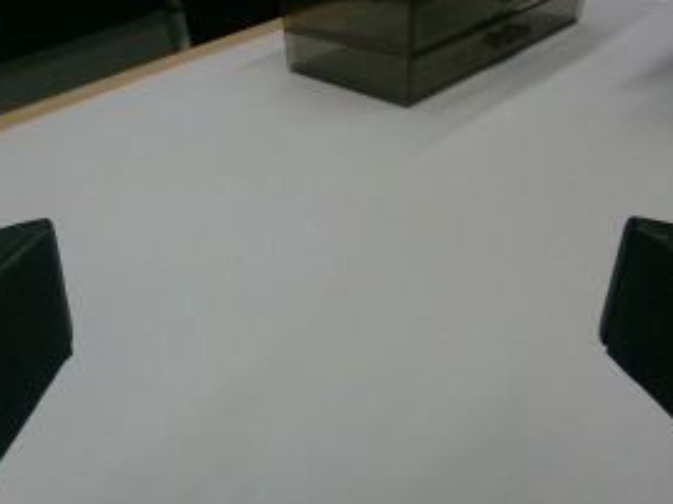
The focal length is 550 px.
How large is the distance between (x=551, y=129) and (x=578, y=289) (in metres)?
0.153

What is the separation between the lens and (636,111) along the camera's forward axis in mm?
364

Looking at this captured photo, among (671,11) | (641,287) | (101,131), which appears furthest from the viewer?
(671,11)

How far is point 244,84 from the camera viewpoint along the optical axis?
45.7 centimetres

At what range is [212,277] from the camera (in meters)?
0.254

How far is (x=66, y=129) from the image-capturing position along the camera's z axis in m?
0.408

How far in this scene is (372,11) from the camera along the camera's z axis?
374mm

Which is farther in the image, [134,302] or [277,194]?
[277,194]

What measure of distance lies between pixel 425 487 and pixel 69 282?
0.626ft

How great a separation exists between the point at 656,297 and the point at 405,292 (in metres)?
0.156

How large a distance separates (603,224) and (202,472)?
21.3 centimetres

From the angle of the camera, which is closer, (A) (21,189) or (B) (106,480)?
(B) (106,480)

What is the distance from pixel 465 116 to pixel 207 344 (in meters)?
0.246

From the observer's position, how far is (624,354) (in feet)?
0.301

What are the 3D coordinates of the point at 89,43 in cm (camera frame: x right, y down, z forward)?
(-74.3, -62.7, 158.5)

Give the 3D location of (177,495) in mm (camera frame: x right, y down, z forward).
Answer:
(-51, 77, 168)

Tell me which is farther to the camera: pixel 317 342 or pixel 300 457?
pixel 317 342

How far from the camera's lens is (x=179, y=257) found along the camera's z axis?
0.879 feet

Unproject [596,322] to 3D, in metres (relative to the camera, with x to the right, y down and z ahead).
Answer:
(0.100, 0.027, 0.219)

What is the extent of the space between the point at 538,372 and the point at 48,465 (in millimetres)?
174

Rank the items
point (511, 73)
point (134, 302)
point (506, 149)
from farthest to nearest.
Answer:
point (511, 73)
point (506, 149)
point (134, 302)

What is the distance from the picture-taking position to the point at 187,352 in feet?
0.710

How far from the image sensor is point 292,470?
0.569 ft
